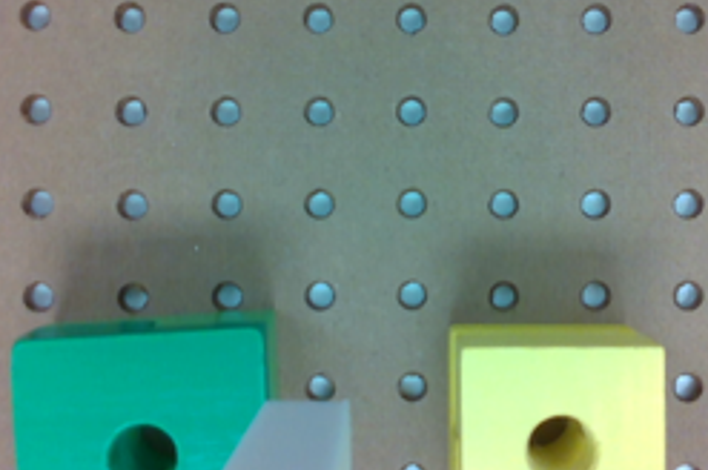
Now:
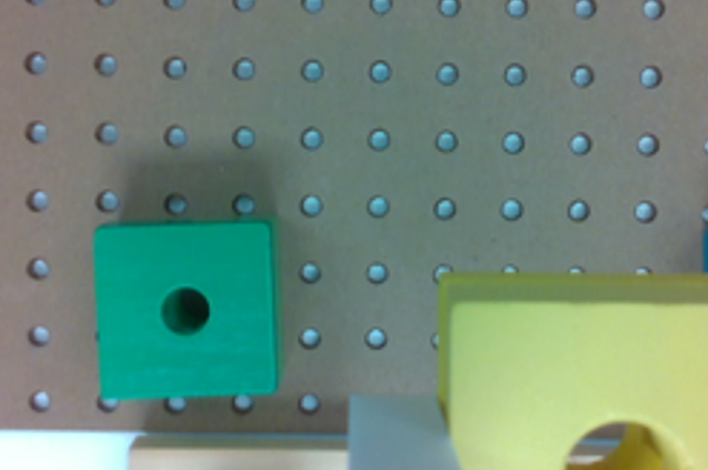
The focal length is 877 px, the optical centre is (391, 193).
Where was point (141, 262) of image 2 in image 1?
[80, 389]
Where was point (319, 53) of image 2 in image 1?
[328, 87]
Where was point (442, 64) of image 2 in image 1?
[496, 99]
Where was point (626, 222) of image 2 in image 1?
out of view
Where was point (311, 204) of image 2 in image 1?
[320, 294]
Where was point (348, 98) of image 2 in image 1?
[368, 148]
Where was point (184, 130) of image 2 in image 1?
[145, 196]
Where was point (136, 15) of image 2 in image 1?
[78, 42]
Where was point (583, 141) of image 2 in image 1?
[690, 200]
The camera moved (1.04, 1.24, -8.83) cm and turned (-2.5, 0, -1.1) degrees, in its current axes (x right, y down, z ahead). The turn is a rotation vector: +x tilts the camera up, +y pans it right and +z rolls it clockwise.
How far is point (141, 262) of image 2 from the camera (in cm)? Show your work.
Same point in image 1: (80, 389)
Lens distortion: small
With the camera's turn undone = (80, 389) rotated by (2.5, 0, 1.1) degrees = (79, 343)
Shift in y = 343 - 262 = 81 px
Pixels from centre = 343 - 193 = 150 px
Depth = (focal length * move down - pixels from centre * move ahead) / shift = (877 * 1.24 - 150 * (-8.83)) / 81 = (1087.48 - (-1324.5)) / 81 = 2411.98 / 81 = 29.8 cm
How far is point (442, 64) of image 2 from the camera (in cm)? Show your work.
Same point in image 1: (496, 99)
Lens distortion: small
With the camera's turn undone = (496, 99) rotated by (2.5, 0, 1.1) degrees = (499, 62)
Shift in x = 499 - 442 = 57 px
Pixels from centre = 499 - 391 = 108 px
Depth = (focal length * move right - pixels from centre * move ahead) / shift = (877 * 1.04 - 108 * (-8.83)) / 57 = (912.08 - (-953.64)) / 57 = 1865.72 / 57 = 32.7 cm
